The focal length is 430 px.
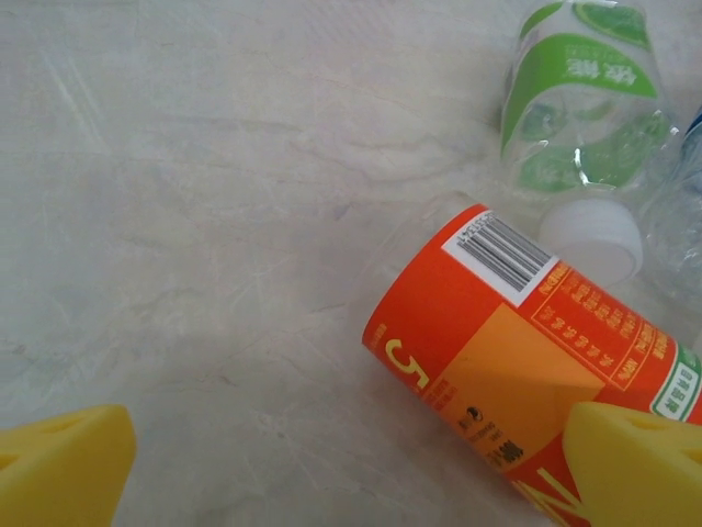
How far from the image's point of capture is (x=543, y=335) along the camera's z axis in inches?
3.87

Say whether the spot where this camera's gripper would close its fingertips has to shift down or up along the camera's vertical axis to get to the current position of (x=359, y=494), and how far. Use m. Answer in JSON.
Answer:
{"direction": "down", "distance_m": 0.035}

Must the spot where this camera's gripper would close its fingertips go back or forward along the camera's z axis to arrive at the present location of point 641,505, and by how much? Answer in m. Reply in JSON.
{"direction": "back", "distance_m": 0.022}

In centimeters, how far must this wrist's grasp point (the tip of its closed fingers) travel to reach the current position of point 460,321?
3.6

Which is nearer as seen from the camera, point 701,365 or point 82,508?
point 82,508

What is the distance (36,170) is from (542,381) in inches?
9.14

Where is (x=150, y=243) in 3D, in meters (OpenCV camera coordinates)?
(-0.083, -0.009, 0.183)

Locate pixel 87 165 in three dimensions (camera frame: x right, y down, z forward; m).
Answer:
(-0.126, -0.049, 0.208)

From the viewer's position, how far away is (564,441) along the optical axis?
0.310 feet

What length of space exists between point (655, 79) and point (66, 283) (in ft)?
0.819

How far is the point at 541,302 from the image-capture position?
102 millimetres

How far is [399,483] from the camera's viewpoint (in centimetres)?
13.3

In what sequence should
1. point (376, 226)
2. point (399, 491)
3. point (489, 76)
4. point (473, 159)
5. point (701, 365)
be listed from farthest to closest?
point (489, 76), point (473, 159), point (376, 226), point (399, 491), point (701, 365)

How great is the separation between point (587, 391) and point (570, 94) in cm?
12.5

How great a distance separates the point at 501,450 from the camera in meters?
0.104

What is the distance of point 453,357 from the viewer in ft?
0.340

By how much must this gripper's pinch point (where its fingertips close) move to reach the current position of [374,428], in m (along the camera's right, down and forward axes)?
(0.009, 0.019, 0.050)

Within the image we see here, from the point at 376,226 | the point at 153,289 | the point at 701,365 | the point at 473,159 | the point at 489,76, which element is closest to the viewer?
the point at 701,365

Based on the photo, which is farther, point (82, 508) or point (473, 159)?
point (473, 159)

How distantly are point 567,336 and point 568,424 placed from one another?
0.76 inches

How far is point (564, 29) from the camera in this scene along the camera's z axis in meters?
0.190

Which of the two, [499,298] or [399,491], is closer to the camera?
[499,298]

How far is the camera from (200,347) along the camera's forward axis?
0.157 meters

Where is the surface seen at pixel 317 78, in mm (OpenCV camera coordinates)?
(-16, -112, 258)

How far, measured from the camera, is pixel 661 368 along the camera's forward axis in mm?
97

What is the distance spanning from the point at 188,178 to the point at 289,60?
4.44 inches

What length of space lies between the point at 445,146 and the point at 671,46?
0.677 ft
